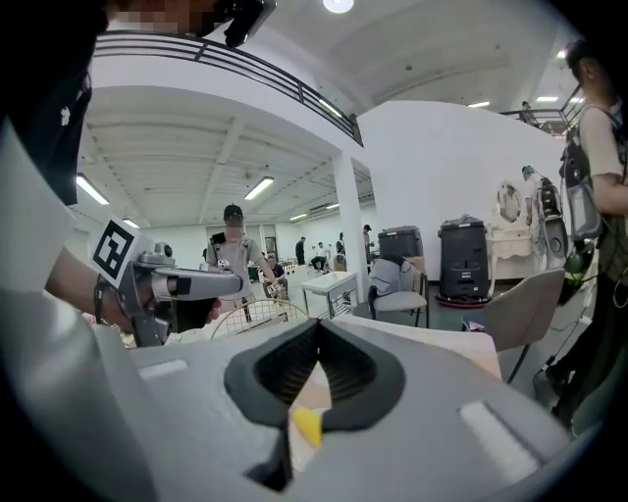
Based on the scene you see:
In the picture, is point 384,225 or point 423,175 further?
point 384,225

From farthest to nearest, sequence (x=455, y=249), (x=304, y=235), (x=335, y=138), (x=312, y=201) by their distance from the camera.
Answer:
(x=304, y=235)
(x=312, y=201)
(x=335, y=138)
(x=455, y=249)

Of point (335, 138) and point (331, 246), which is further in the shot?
point (331, 246)

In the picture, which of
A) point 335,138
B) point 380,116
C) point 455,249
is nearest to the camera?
point 455,249

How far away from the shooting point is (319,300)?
9.235ft

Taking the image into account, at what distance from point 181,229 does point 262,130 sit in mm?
4948

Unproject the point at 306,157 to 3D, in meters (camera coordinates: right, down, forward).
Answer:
(-0.218, -1.636, 2.469)

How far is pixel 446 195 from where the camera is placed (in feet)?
5.990

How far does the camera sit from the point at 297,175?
311.3 cm

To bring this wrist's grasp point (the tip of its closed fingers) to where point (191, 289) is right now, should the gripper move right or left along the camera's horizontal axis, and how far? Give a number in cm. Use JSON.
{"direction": "left", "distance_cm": 12.3}

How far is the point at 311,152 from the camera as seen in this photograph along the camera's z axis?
2333mm

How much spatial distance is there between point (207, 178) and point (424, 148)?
157.90 inches

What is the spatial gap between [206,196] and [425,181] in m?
4.408

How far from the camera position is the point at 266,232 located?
565.2 centimetres

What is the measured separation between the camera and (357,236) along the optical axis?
207.6cm

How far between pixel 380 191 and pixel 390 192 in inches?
7.60

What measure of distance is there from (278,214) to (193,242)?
333.7cm

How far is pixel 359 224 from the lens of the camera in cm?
214.0

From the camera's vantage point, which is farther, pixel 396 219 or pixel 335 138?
pixel 396 219

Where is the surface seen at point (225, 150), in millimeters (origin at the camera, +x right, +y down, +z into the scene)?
(-1251, -1290, 1587)

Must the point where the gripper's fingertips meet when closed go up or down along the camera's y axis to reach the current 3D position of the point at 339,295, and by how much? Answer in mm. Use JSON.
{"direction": "down", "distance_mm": 544}

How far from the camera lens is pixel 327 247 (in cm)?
551.6

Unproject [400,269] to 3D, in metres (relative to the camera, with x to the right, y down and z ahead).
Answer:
(0.803, 0.221, 1.330)

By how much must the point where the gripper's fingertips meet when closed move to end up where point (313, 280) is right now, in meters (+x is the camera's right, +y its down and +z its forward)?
(-0.060, 0.405, 1.832)

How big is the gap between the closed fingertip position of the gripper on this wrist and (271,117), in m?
1.822

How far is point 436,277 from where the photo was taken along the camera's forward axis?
6.810ft

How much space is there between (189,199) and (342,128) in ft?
12.900
